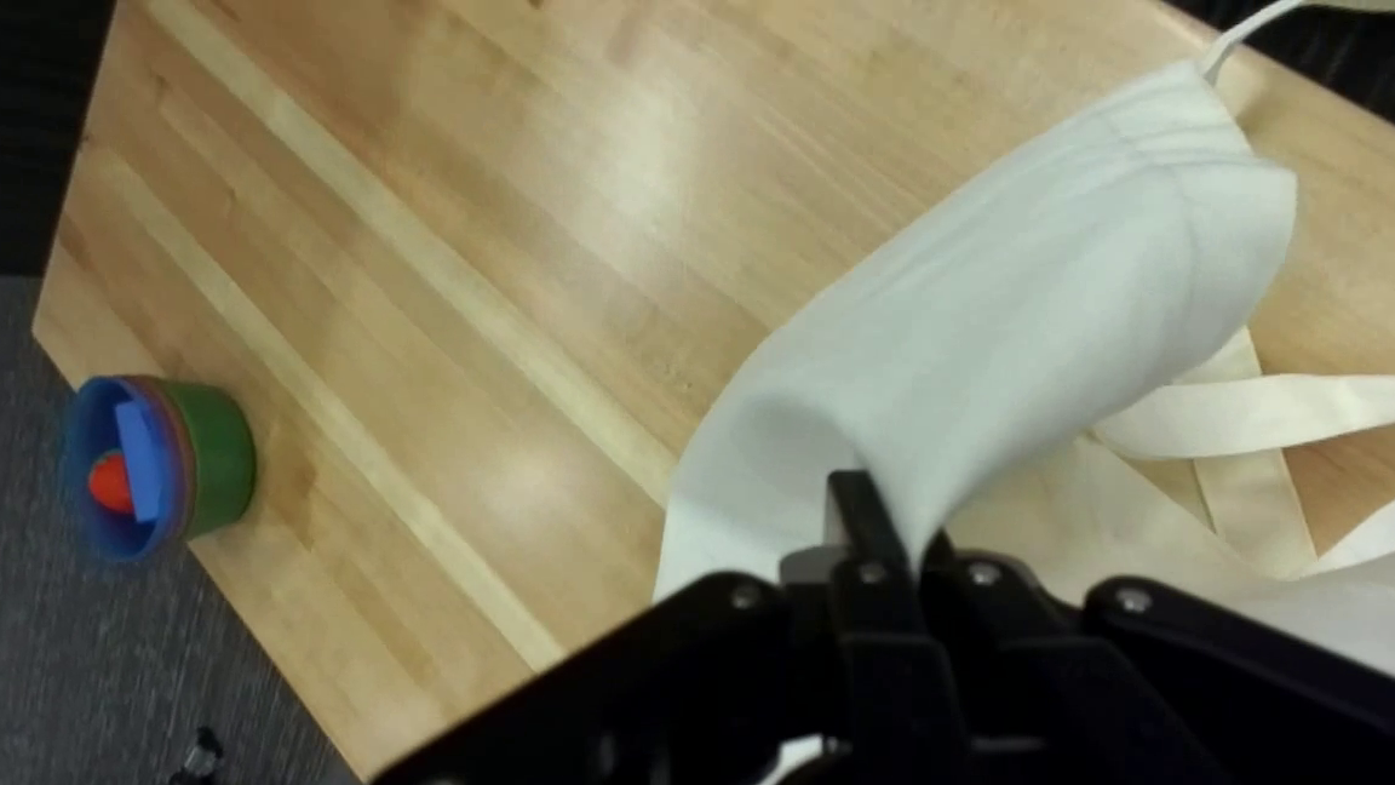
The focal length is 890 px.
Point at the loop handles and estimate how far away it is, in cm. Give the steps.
Location: (1310, 413)
Opposite edges: (1291, 374), (1297, 444)
Size in pixels = √((1297 − 1291)² + (444 − 374)²) = 70 px
Physical size ≈ 2.4 cm
Depth = focal length × physical size / size in pixels = 890 × 2.4 / 70 = 30.5 cm
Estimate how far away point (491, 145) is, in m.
0.476
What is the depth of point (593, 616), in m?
0.476
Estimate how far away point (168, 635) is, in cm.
253.6
